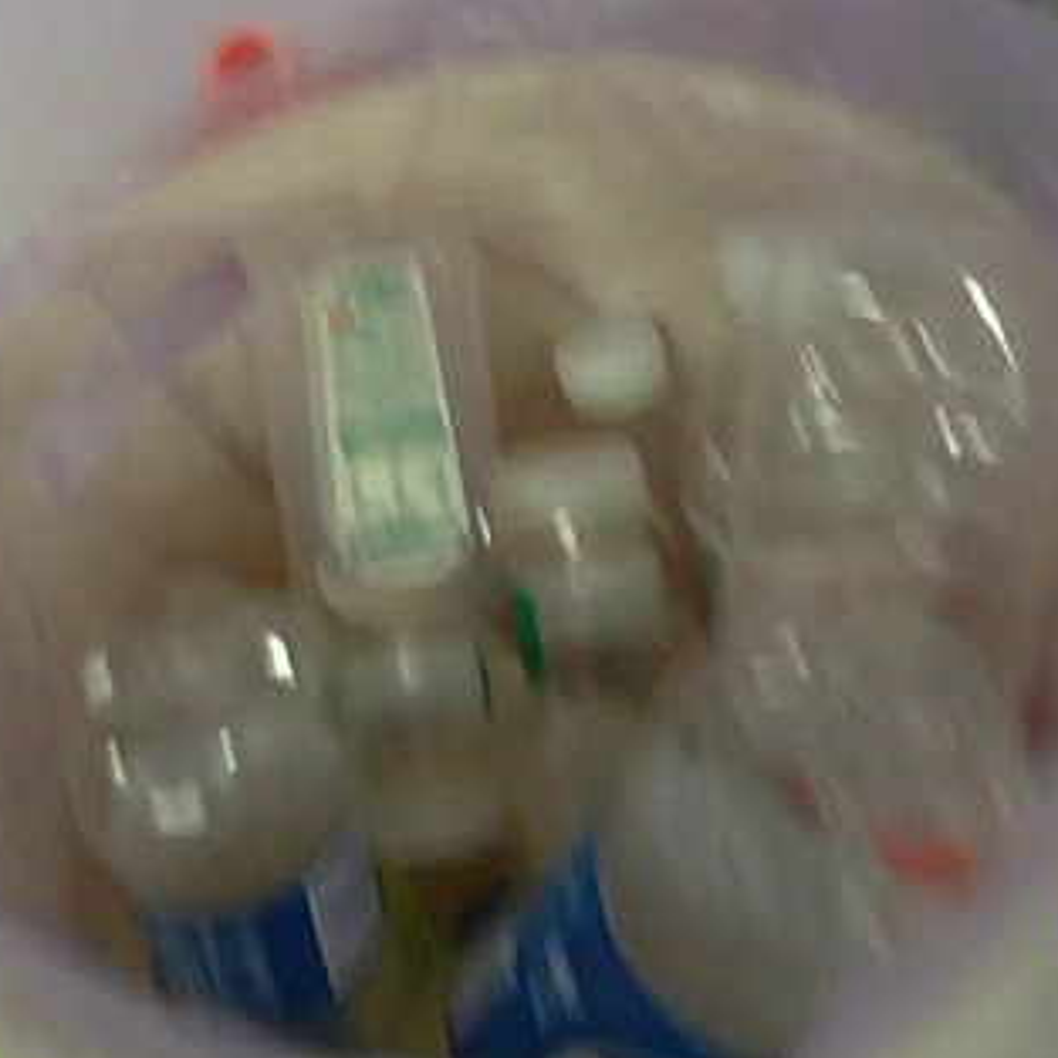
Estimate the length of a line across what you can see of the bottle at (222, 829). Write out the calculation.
Real size ≈ 7.2 cm
Endpoints: (186, 680), (269, 1025)
Size in the image = sqrt((269 - 186)^2 + (1025 - 680)^2) = 355 px
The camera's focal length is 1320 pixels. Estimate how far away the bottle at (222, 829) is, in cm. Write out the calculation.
Depth = focal length * real size / size in the image = 1320 * 7.2 / 355 = 26.8 cm
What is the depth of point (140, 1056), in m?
0.20
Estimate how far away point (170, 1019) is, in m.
0.21
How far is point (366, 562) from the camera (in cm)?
32.0
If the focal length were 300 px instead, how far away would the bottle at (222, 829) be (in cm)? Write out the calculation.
Depth = focal length * real size / size in the image = 300 * 7.2 / 355 = 6.1 cm
